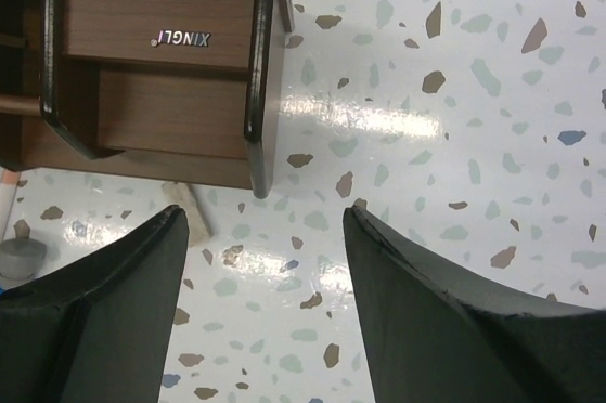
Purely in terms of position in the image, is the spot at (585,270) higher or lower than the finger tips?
Lower.
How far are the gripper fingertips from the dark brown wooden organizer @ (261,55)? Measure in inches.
About 3.2 inches.
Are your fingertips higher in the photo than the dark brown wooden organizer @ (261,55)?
No.
